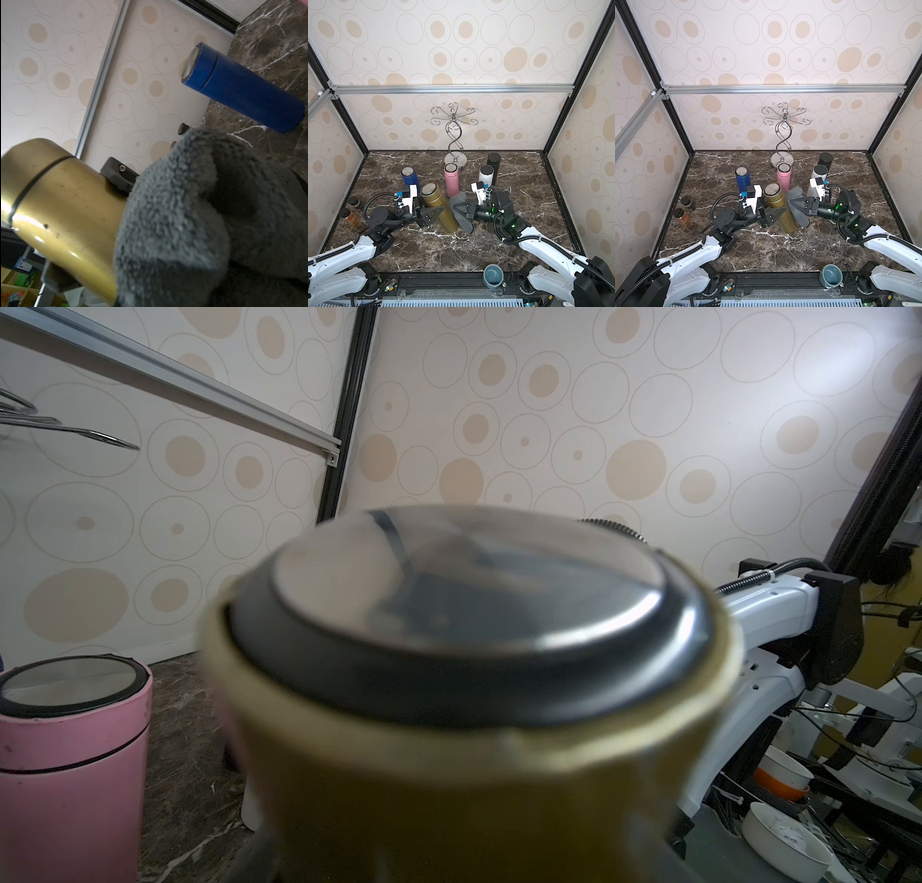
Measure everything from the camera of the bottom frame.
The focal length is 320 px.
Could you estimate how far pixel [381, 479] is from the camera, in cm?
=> 78.3 cm.
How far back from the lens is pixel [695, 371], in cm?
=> 57.1 cm.
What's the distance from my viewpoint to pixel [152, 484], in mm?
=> 483 mm.
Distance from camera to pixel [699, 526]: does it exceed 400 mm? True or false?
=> True.
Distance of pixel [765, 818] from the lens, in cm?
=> 55.9 cm.
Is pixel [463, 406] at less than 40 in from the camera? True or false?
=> True.
